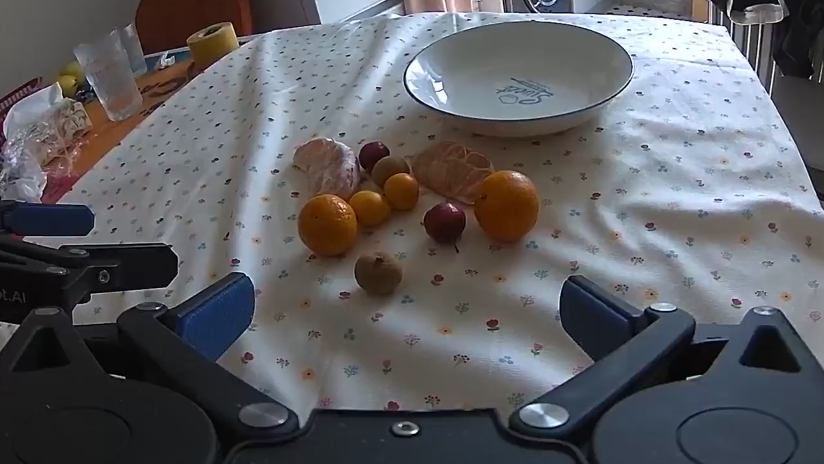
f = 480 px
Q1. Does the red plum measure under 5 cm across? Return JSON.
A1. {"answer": true}

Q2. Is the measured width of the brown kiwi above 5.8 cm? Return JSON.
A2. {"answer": false}

